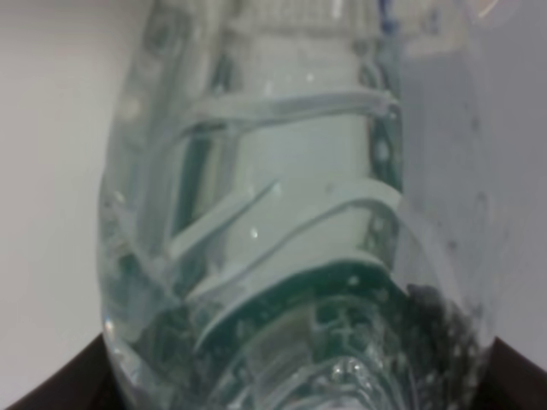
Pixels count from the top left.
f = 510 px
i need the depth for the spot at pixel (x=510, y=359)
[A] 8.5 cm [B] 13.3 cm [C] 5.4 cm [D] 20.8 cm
[A] 8.5 cm
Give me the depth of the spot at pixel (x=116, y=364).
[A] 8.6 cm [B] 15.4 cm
[A] 8.6 cm
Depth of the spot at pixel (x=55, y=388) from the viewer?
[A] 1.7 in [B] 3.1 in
[B] 3.1 in
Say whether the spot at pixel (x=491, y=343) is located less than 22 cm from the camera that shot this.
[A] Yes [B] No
[A] Yes
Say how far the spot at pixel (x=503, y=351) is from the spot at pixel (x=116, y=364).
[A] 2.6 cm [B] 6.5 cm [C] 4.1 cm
[B] 6.5 cm
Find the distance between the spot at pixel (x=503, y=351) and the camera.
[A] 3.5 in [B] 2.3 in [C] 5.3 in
[A] 3.5 in
